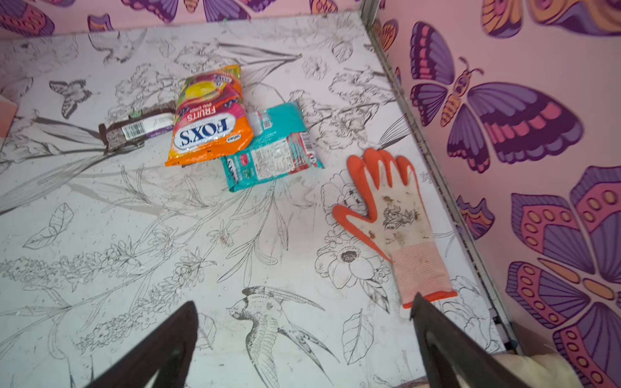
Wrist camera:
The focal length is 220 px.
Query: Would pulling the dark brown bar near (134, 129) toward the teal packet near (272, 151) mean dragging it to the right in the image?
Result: yes
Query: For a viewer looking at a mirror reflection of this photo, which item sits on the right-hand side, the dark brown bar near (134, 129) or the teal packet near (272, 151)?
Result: the dark brown bar
